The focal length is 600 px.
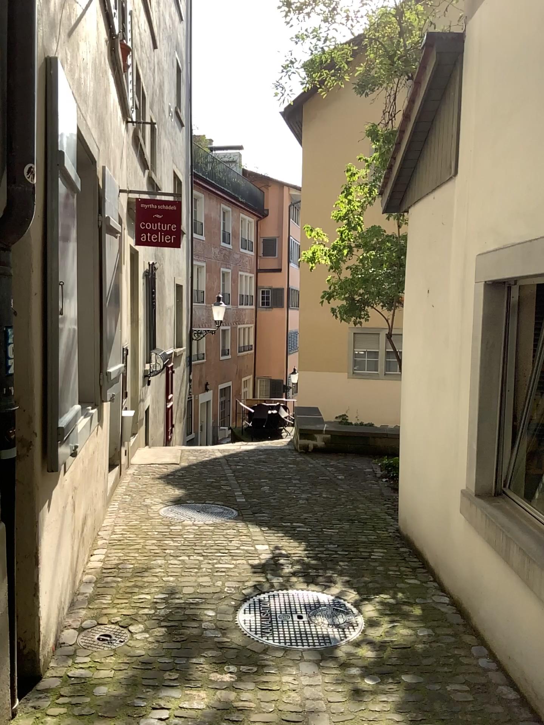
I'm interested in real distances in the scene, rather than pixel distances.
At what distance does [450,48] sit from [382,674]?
11.7 feet

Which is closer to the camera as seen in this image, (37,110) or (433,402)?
(37,110)

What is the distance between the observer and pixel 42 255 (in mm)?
2531

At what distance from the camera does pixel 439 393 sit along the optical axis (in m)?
3.93

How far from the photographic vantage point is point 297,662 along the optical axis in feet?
9.39

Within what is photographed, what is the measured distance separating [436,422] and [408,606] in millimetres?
1162

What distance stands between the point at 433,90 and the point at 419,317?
1575mm

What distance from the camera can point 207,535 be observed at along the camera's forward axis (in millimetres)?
4695

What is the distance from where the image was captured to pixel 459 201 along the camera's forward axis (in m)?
3.55

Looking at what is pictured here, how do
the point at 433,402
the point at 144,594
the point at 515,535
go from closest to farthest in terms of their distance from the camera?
1. the point at 515,535
2. the point at 144,594
3. the point at 433,402

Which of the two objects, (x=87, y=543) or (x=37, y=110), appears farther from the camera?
(x=87, y=543)

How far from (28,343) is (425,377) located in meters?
2.79

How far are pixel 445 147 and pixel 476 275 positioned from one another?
3.56 feet

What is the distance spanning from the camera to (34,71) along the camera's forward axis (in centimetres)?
225

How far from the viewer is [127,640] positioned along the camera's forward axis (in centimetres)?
301

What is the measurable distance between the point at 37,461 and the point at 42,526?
337 mm

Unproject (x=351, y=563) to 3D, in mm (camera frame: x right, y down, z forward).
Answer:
(545, 1417, 4211)

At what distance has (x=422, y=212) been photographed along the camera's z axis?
4.52m

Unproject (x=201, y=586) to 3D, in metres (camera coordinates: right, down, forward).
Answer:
(-0.44, 1.39, 3.71)

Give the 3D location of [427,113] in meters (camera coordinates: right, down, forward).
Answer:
(1.09, -1.74, 4.25)

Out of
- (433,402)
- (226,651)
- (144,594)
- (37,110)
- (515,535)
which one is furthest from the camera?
(433,402)

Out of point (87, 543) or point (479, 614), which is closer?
point (479, 614)

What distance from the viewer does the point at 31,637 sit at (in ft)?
8.27
